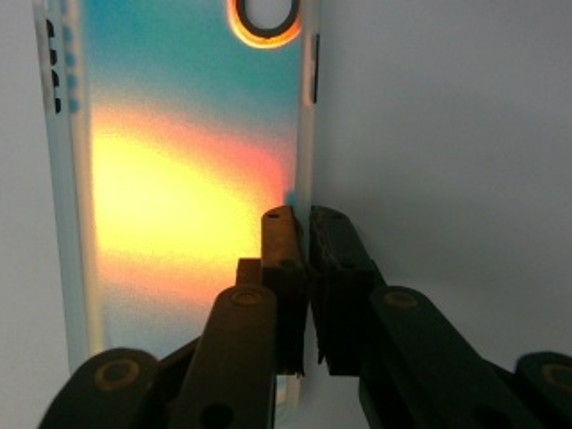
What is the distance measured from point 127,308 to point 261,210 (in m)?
0.054

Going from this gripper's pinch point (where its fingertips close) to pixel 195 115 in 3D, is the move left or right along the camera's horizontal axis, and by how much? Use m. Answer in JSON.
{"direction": "left", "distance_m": 0.026}

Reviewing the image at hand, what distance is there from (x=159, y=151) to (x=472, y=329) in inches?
3.96

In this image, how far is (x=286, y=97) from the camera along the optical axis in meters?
0.091

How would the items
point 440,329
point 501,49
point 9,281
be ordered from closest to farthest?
point 440,329 → point 501,49 → point 9,281

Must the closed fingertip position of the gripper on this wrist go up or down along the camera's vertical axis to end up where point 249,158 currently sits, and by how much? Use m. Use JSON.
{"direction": "up", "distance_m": 0.020}

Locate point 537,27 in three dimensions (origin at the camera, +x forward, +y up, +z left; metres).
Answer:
(0.094, 0.044, -0.059)

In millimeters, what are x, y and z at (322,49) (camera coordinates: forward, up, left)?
(91, 39, -8)

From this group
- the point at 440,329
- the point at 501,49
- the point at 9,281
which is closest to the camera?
the point at 440,329

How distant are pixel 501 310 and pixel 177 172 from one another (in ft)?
0.318

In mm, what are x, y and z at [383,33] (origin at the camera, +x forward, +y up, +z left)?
(99, 46, -24)

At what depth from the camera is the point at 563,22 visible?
93 mm

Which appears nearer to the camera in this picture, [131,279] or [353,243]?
[353,243]

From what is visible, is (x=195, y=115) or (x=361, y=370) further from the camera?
(x=195, y=115)

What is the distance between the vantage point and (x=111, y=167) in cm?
10.2

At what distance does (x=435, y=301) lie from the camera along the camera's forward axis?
11.4 cm

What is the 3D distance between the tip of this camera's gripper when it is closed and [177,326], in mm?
46

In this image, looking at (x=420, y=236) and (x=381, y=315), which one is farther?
(x=420, y=236)

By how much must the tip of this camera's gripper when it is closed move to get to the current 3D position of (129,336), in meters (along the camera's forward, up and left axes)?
(0.007, -0.032, 0.053)

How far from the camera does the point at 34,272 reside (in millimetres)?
132

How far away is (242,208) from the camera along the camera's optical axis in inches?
3.96

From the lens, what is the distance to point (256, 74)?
0.299 ft

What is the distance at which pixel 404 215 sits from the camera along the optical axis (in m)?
0.109

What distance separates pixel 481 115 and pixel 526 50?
1.7 centimetres

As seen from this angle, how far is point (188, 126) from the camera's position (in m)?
0.097

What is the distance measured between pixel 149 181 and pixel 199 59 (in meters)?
0.034

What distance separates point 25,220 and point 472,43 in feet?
0.473
